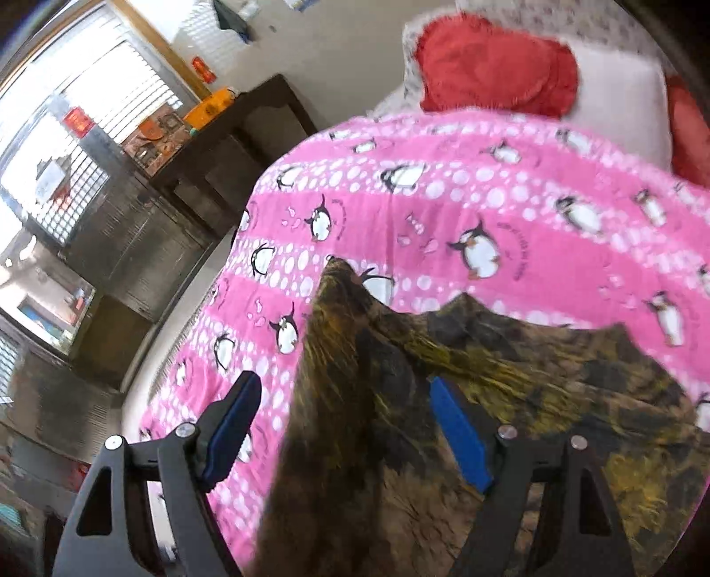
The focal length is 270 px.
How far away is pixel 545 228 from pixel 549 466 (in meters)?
0.202

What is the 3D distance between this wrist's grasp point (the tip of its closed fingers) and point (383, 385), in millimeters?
84

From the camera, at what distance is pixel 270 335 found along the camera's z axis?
0.318 metres

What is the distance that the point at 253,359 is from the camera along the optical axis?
0.314 m

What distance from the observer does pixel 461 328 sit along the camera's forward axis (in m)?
0.196

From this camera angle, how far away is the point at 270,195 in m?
0.387

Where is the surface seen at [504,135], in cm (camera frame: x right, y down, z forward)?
(19.5, -20.3, 23.9)

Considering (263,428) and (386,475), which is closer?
(386,475)

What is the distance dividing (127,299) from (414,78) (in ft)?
7.878

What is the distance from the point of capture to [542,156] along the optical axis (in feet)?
0.669

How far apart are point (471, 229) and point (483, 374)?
0.124 m

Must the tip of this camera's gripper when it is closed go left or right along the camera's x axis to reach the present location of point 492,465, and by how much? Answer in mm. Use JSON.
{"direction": "right", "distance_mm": 41}

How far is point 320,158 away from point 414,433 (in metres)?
0.369

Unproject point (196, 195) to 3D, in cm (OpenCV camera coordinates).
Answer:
(-110.5, -80.1, 171.6)

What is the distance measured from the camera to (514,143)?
22.7cm

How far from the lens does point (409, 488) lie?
6.27 inches

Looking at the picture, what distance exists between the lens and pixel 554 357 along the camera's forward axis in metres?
0.148

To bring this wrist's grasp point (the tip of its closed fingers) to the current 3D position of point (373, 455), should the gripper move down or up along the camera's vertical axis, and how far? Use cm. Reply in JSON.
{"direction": "down", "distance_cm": 8.0}

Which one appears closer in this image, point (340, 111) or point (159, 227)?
point (340, 111)

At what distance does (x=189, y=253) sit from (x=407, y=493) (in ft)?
7.782

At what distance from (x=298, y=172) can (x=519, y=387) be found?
0.378 meters

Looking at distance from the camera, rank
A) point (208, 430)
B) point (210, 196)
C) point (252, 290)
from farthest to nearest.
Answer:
point (210, 196) > point (252, 290) > point (208, 430)

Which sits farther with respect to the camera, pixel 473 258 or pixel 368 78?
pixel 368 78

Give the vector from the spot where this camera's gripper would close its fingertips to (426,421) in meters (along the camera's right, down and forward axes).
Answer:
(0.061, 0.051, 0.052)

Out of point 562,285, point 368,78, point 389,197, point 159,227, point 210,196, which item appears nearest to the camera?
point 562,285

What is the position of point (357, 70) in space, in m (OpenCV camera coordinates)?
(0.069, -1.130, 0.965)

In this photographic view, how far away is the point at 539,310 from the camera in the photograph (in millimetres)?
166
